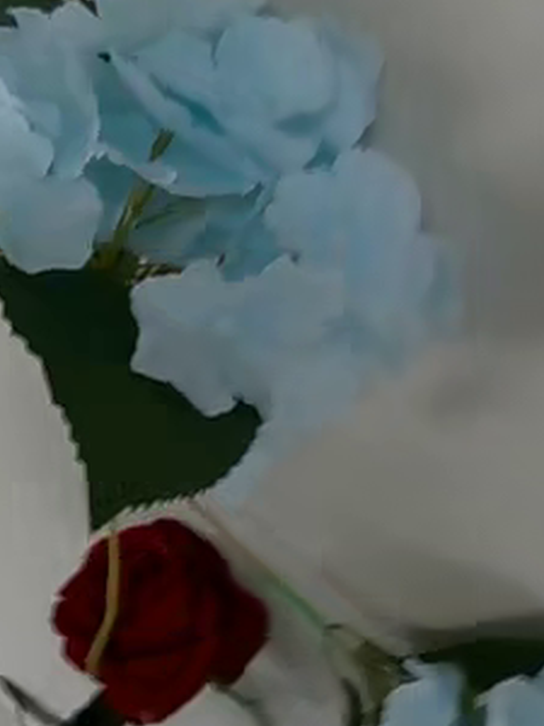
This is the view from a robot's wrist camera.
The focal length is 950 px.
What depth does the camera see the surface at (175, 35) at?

0.25 metres

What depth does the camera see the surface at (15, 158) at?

0.25 metres

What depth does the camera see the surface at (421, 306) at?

0.28 metres

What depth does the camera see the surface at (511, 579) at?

0.35 metres

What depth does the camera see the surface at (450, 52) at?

0.24 metres

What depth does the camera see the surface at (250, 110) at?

0.25 metres

